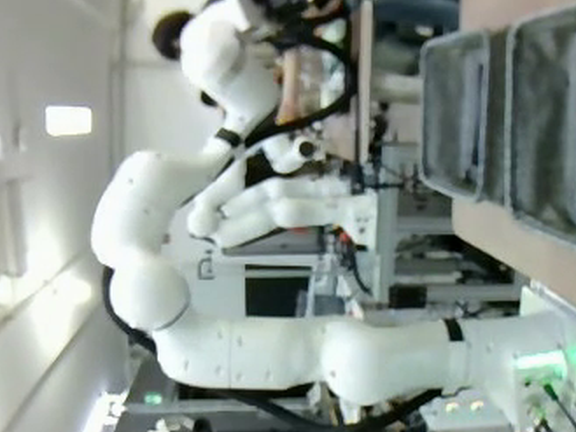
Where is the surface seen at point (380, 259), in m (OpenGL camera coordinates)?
(0.351, -0.164, -2.415)

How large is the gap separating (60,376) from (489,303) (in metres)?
2.808

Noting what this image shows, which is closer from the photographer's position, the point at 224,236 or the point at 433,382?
the point at 433,382

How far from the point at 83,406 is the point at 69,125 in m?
2.070

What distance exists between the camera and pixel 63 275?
4.233 metres

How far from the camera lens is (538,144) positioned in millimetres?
669

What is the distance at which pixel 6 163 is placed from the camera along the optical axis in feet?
11.195

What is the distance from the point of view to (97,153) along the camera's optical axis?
527.2cm

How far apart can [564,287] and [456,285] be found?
1.905 metres

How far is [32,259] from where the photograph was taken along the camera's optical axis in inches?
145.63

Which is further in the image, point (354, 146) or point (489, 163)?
point (354, 146)

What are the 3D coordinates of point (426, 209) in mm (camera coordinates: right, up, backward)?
(579, 36, -2662)

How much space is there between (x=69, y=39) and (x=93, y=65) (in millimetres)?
632

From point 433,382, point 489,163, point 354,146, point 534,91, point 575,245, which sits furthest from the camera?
point 354,146

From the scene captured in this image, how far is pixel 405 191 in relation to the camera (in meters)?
2.642

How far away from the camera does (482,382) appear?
960 mm

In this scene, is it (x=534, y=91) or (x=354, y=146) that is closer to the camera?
(x=534, y=91)

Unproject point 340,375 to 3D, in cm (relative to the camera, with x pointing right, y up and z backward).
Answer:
(7.5, -23.1, -91.2)

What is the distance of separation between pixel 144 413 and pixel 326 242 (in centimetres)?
251.9

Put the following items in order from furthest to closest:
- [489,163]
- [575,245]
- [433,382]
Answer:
[433,382], [489,163], [575,245]

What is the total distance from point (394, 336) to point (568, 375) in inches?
11.27

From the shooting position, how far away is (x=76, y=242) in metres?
4.576

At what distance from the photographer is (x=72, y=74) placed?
4.741 metres
